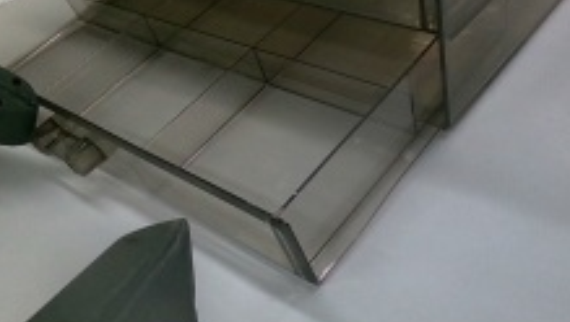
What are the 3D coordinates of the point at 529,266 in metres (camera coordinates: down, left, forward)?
(0.029, -0.067, 0.147)

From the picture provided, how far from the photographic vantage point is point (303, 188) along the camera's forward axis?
0.150 metres

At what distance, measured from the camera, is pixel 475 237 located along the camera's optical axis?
15.8 cm

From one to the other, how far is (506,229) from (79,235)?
14.3 centimetres

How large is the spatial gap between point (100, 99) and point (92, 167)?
53mm

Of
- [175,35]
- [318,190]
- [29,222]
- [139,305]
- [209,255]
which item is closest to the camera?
[139,305]

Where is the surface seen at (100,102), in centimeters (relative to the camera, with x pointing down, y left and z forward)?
(-2.5, 8.0, 26.3)

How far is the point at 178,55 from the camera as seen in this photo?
27.3 centimetres

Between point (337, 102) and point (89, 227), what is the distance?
9.9 centimetres

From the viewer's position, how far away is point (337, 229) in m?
0.171

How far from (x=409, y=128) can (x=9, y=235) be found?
147mm

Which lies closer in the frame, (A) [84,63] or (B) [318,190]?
(B) [318,190]

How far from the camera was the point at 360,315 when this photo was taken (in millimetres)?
151

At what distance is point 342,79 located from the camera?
0.218 metres

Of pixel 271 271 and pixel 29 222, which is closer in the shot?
pixel 271 271

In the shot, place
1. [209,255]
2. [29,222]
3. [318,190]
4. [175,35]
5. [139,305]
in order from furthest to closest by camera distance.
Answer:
[175,35] > [29,222] > [209,255] > [318,190] > [139,305]

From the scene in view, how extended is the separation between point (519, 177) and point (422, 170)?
3.1cm

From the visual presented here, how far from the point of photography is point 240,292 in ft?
0.549

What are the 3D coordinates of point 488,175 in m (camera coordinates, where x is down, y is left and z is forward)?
(0.004, -0.065, 0.174)

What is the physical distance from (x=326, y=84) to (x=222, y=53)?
60 millimetres

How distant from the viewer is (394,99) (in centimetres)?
17.1

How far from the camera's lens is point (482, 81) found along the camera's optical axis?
0.648 ft
